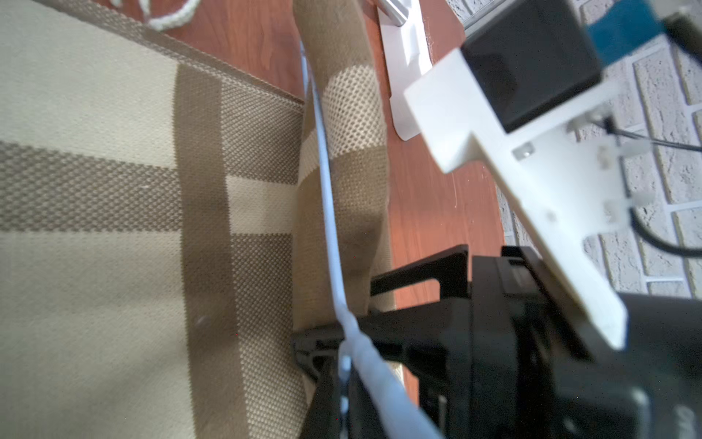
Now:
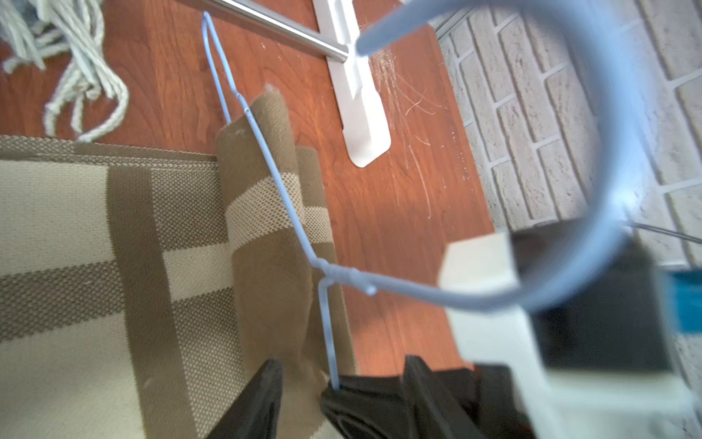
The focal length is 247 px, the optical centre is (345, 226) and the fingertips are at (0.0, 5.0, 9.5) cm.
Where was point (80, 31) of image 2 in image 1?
out of view
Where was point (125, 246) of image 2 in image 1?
[189, 156]
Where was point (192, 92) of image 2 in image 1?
[258, 11]
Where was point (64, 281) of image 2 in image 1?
[119, 177]
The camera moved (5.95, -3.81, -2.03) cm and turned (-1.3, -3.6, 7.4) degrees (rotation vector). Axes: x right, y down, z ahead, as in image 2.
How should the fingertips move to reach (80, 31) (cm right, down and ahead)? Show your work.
Match in image 1: out of view, so can't triangulate
Depth by eye ~ 15.0 cm
Right of the camera ~ -16.1 cm
Down from the camera ~ -11.2 cm
Offset = (right, down, depth) - fingertips = (-16.1, -11.2, 15.0) - (0.0, 5.0, 9.5) = (-16.1, -16.2, 5.5) cm
Between the fingers? no
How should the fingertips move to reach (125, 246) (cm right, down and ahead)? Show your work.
Match in image 1: (189, 156)
Lens distortion: small
Without the rotation = (189, 156) rotated by (1.3, 3.6, -7.4) degrees = (201, 172)
Shift in x = 201 - 125 = 76 px
Pixels from centre = 201 - 345 = -144 px
Depth = (focal length * move right - pixels from centre * move ahead) / shift = (247 * 5.95 - (-144) * (-2.03)) / 76 = (1469.65 - 292.32) / 76 = 1177.33 / 76 = 15.5 cm
Right of the camera ~ -13.8 cm
Down from the camera ~ 1.1 cm
Offset = (right, down, depth) - fingertips = (-13.8, 1.1, 15.5) - (0.0, 5.0, 9.5) = (-13.8, -3.9, 6.0) cm
Between the fingers? no
